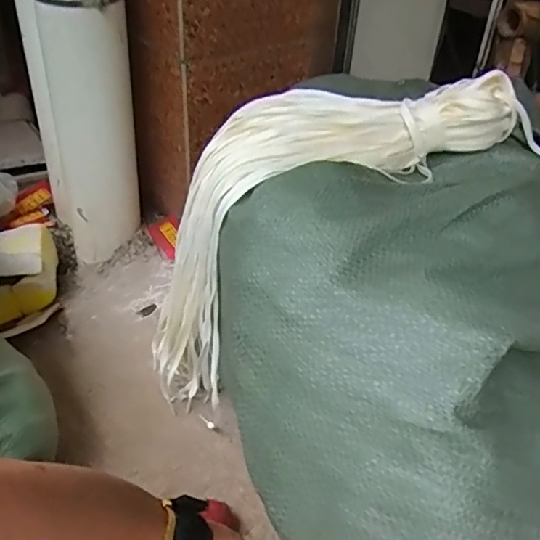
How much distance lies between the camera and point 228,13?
73.7cm

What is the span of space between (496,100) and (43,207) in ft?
2.479

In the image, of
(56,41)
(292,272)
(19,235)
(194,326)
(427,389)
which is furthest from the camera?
(19,235)

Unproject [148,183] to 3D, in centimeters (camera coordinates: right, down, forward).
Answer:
(-19.3, -13.7, 89.6)

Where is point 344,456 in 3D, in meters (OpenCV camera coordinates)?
(0.048, 0.119, 0.362)

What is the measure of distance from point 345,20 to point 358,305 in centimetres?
57.3

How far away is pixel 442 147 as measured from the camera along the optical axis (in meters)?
0.569

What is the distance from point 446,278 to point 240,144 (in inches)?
9.72

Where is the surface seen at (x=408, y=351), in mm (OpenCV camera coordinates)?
(88, 52, 359)

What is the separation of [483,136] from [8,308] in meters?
0.652

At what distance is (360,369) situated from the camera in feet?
1.198

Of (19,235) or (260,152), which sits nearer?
(260,152)

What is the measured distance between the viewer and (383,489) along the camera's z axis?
34.8 centimetres

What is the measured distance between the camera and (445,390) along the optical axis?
342mm

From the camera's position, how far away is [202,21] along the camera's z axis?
2.352 feet

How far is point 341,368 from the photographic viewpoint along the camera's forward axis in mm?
371

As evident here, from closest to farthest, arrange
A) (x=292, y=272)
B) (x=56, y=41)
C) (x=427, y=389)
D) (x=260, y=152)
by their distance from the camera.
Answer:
(x=427, y=389), (x=292, y=272), (x=260, y=152), (x=56, y=41)

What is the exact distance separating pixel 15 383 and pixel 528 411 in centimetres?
45.0

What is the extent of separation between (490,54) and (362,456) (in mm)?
863

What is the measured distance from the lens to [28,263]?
790 millimetres

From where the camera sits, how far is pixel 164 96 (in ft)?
2.604

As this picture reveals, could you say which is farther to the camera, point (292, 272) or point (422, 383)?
point (292, 272)

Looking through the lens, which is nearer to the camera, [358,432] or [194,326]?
[358,432]
